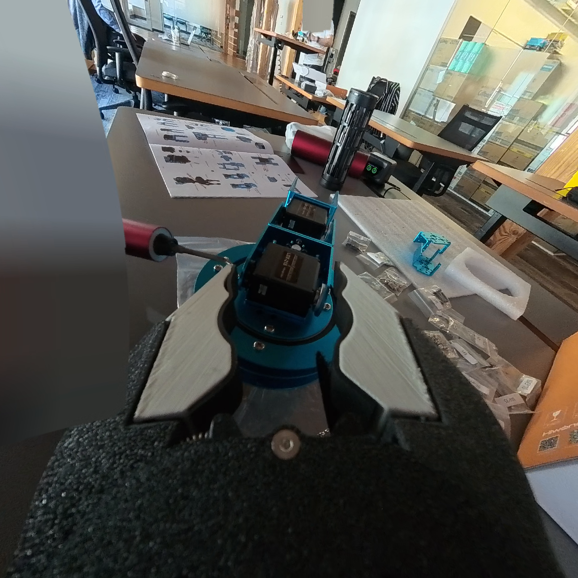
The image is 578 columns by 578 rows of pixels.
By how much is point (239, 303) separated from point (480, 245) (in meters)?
0.624

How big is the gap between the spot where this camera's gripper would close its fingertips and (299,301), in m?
0.024

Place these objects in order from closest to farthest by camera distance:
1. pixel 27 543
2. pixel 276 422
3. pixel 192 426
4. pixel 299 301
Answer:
pixel 27 543 < pixel 192 426 < pixel 299 301 < pixel 276 422

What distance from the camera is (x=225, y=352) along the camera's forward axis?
0.078 m

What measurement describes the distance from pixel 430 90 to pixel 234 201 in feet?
18.443

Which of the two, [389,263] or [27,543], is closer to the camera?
[27,543]

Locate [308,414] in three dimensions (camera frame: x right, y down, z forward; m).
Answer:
(0.016, 0.102, 0.197)

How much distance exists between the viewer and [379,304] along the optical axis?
99mm

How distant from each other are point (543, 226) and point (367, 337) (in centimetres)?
131.3

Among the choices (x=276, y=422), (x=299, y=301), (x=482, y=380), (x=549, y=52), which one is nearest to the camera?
(x=299, y=301)

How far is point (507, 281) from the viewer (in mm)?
425

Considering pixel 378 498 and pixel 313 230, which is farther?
pixel 313 230

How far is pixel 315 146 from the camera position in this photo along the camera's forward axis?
63.4 centimetres

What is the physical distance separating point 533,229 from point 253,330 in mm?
1325

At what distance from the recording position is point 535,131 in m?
3.087

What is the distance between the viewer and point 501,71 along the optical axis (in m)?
3.353

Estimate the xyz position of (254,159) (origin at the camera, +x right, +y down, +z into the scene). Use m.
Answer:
(-0.080, -0.298, 0.557)

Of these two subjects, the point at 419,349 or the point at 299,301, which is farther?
the point at 299,301

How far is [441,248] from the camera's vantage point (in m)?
0.475

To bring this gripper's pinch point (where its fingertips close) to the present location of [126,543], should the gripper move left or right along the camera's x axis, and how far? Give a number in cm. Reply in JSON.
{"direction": "left", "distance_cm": 2.5}

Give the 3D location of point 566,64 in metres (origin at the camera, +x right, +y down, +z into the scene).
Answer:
(3.246, -2.630, 2.838)

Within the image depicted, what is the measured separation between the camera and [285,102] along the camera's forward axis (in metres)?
1.283

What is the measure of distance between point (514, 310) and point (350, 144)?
414mm

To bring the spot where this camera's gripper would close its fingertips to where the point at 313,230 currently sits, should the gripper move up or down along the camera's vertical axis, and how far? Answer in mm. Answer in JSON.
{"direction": "up", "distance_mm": 39}

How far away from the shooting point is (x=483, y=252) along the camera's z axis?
0.516m

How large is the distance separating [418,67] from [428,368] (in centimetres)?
618.1

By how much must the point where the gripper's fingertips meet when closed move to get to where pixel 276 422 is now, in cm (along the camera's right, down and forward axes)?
(-0.9, 11.8, 3.4)
